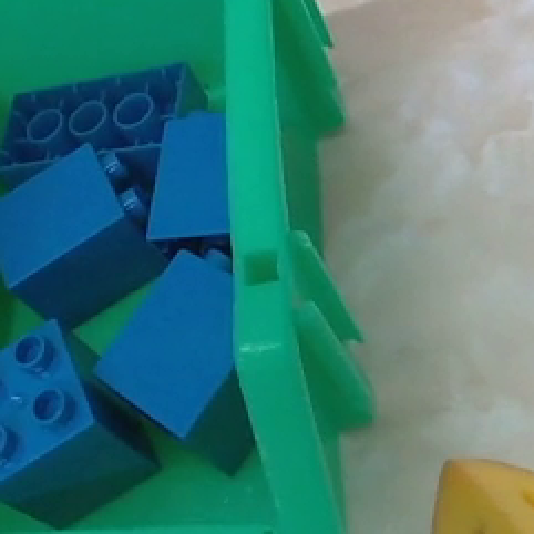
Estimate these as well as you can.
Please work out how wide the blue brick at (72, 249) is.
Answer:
0.045 metres
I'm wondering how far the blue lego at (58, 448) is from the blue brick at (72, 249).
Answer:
0.057 metres
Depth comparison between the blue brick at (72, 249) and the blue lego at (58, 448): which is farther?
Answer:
the blue brick
